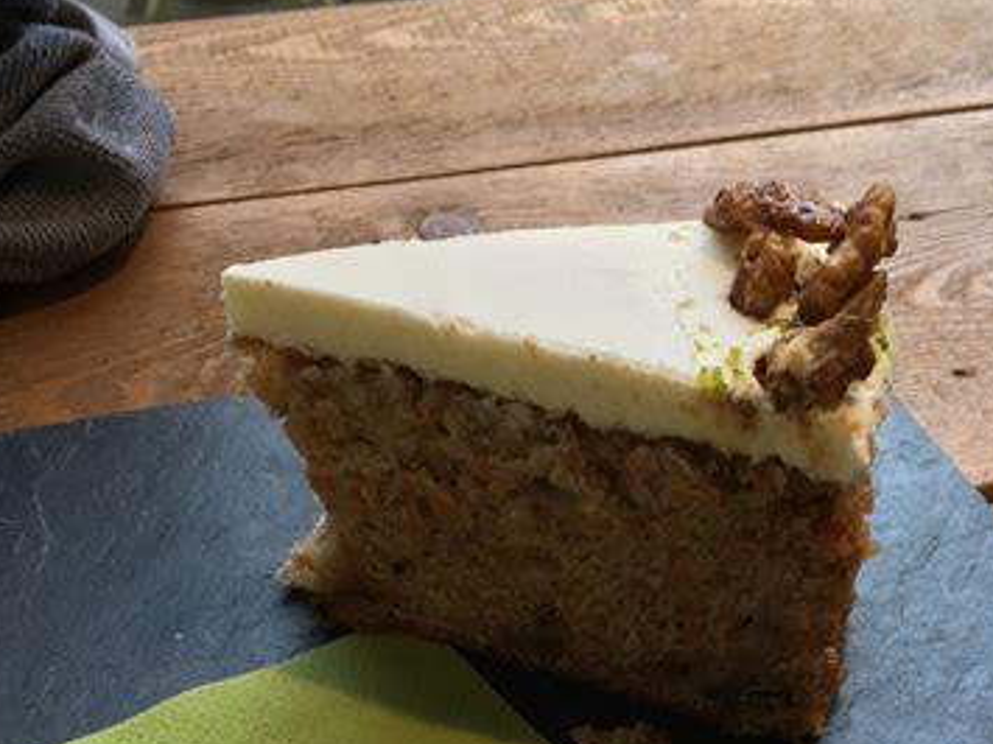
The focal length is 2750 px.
1. The slice of carrot cake: how wide (cm)?
7
2. Estimate the distance between the camera and the walnut piece at x=773, y=213. Give it in cm.
40
